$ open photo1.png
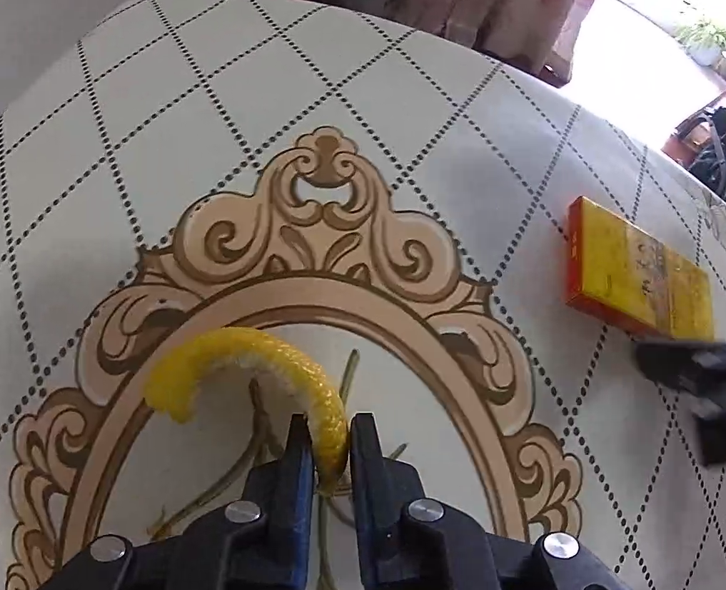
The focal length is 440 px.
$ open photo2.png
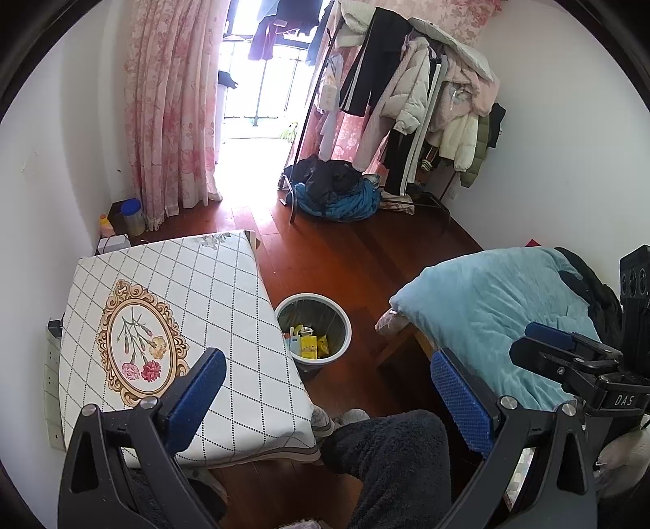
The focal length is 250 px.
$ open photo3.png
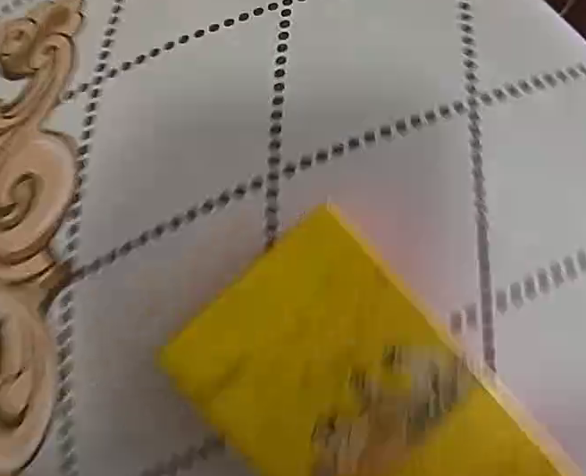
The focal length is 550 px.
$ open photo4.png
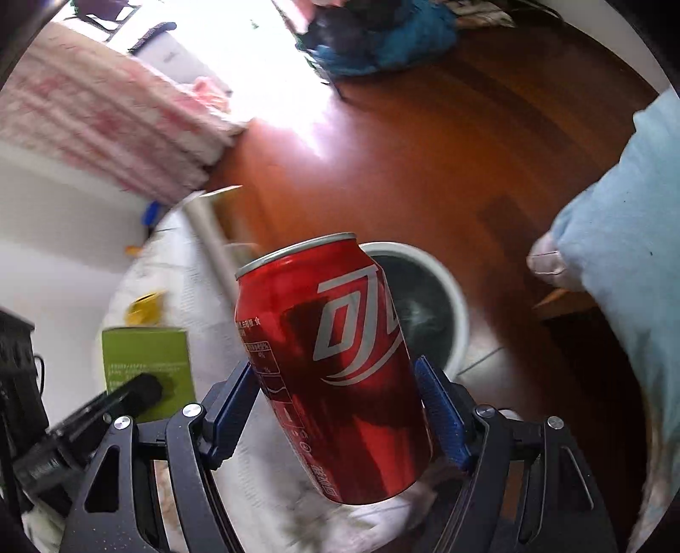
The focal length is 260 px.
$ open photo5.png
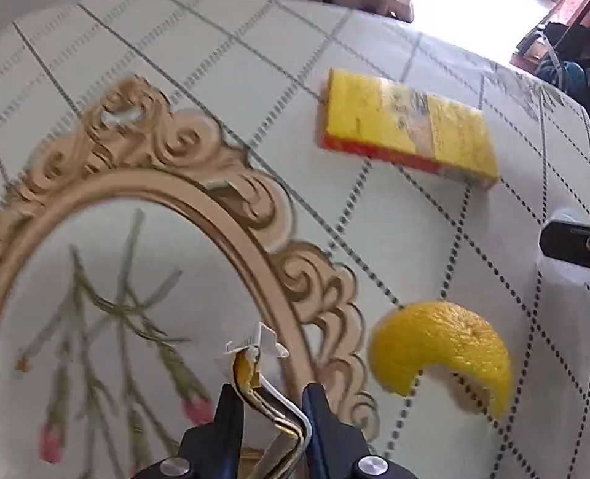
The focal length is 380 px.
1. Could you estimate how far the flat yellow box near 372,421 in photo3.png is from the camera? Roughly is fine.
It's roughly 0.14 metres from the lens.
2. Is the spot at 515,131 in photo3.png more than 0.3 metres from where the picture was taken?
Nope.
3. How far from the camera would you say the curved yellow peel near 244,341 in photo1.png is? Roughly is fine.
It's 0.11 metres away.
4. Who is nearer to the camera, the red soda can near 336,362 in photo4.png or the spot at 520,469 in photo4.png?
The red soda can near 336,362 in photo4.png sits closer.
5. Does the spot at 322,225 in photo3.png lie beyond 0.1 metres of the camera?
Yep.
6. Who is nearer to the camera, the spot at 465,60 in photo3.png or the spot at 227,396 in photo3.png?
The spot at 227,396 in photo3.png is nearer.
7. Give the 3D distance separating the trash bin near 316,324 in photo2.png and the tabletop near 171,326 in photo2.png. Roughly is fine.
Best guess: 0.53 metres.
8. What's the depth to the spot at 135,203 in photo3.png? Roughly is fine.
Depth: 0.16 metres.
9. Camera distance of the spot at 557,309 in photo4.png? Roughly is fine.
It's about 0.33 metres away.
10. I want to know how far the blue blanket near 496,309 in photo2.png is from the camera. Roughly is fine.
0.59 metres or so.
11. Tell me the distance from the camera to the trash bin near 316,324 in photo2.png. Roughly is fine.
Somewhere near 0.89 metres.
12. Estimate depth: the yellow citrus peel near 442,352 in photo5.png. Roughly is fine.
Roughly 0.14 metres.
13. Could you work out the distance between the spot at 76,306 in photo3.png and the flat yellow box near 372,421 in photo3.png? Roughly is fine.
approx 0.09 metres
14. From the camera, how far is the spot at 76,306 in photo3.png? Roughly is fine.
The depth is 0.16 metres.
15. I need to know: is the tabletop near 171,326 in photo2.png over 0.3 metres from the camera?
Yep.
